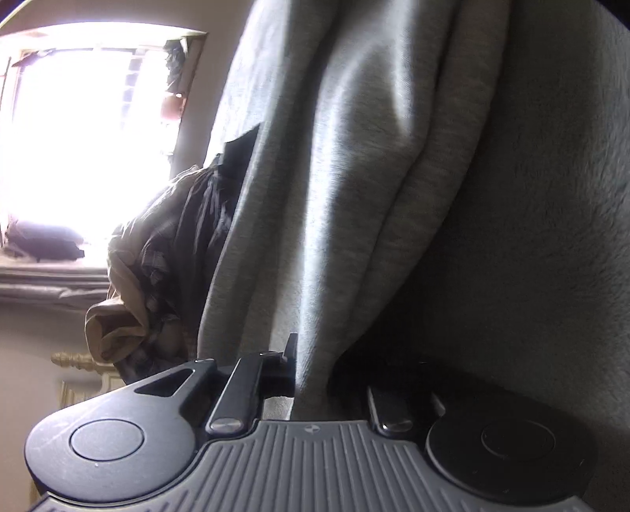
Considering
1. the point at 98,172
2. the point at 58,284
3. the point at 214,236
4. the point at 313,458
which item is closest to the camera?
the point at 313,458

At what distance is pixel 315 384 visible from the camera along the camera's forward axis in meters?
0.083

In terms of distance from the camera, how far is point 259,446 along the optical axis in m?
0.050

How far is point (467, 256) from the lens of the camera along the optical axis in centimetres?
8.9

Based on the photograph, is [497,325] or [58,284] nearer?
[497,325]

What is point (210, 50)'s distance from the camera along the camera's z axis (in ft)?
3.657

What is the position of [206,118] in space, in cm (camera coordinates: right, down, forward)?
(-55.8, -80.8, 133.6)

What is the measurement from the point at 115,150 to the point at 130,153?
0.427 ft

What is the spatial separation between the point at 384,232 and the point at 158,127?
2.334 metres

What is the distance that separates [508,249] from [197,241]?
0.300m

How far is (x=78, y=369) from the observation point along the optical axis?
118.1cm

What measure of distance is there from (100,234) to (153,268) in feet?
7.631

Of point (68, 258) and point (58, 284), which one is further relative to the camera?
point (68, 258)

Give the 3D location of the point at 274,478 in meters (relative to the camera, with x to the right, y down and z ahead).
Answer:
(-0.007, 0.036, 0.042)

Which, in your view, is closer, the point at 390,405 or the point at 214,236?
the point at 390,405

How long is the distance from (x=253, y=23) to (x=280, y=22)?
0.324 m

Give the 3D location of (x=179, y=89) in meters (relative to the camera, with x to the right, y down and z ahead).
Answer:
(-0.731, -1.001, 1.282)

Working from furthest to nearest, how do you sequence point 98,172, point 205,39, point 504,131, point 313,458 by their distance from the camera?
point 98,172 > point 205,39 > point 504,131 > point 313,458

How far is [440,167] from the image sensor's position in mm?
67

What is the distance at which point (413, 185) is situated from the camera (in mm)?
70

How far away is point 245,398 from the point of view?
6.6 cm

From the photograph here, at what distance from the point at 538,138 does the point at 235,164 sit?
0.244 metres

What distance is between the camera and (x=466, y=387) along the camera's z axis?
2.94 inches
